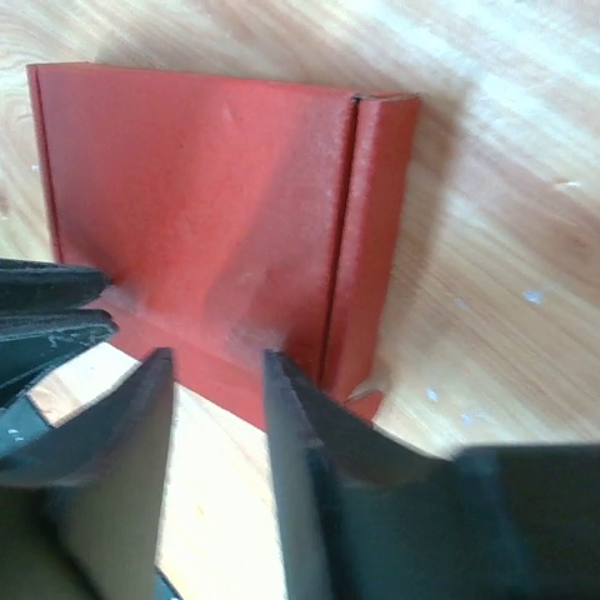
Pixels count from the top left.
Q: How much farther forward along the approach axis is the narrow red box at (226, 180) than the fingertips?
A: 32 millimetres.
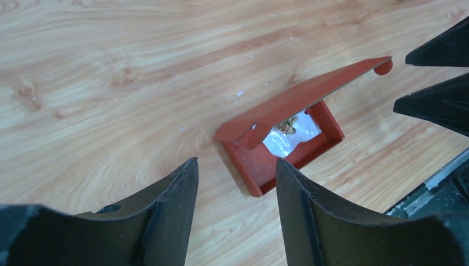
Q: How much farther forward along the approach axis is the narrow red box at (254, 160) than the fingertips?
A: 67 millimetres.
